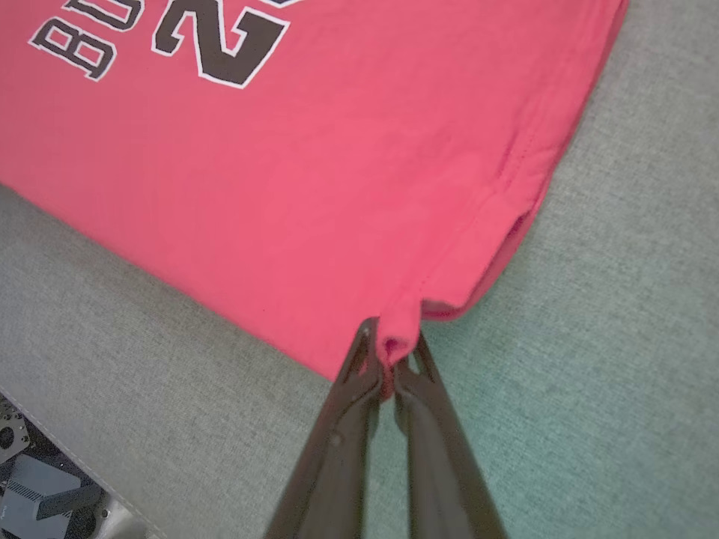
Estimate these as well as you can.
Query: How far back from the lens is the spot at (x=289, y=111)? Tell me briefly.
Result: The camera is separated from the spot at (x=289, y=111) by 18 centimeters.
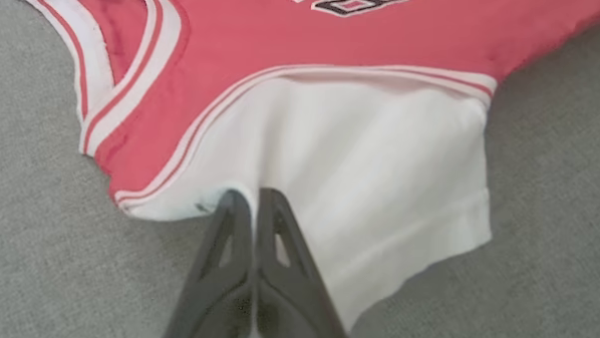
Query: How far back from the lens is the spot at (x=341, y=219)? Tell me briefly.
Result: The camera is separated from the spot at (x=341, y=219) by 14 centimeters.
